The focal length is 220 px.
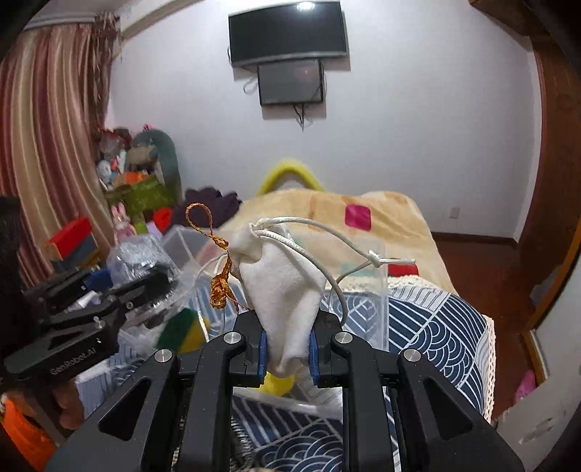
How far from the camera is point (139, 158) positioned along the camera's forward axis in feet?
4.572

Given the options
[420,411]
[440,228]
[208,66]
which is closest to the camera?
[420,411]

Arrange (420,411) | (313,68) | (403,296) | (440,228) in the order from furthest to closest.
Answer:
(440,228) → (313,68) → (403,296) → (420,411)

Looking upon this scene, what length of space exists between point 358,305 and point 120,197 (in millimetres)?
1697

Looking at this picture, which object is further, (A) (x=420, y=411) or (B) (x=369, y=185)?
(B) (x=369, y=185)

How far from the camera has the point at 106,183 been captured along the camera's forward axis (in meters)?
1.306

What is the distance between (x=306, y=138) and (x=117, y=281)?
1.408m

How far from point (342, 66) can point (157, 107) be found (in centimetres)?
139.9

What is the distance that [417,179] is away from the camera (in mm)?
1309

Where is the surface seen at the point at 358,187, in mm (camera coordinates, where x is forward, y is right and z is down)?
(1445, 501, -365)

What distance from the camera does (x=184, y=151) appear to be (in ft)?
5.004

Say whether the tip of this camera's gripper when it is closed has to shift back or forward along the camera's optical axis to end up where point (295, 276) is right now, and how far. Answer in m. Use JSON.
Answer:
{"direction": "back", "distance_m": 0.033}

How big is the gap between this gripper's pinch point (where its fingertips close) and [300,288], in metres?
0.038

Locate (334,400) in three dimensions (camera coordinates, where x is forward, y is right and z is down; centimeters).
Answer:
(15.4, 4.3, 13.6)

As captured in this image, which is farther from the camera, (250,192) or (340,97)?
(250,192)

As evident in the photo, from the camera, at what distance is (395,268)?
0.493 meters

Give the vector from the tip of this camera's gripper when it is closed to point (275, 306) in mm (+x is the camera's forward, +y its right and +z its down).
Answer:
(-38, -5, -9)

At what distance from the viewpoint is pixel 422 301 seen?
204mm

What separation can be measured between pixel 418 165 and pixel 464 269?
31.54 inches

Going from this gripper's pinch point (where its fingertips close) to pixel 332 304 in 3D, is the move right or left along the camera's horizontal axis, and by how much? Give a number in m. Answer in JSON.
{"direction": "right", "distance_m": 0.052}

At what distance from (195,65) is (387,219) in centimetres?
159.5

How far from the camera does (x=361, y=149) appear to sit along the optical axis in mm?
1299

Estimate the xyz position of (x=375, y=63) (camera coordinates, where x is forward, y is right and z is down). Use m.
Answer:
(0.963, 0.553, -1.085)

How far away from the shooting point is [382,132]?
120.2 cm

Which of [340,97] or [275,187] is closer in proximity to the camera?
[340,97]

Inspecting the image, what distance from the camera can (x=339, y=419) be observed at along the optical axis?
0.140 metres

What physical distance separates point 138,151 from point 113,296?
1801 mm
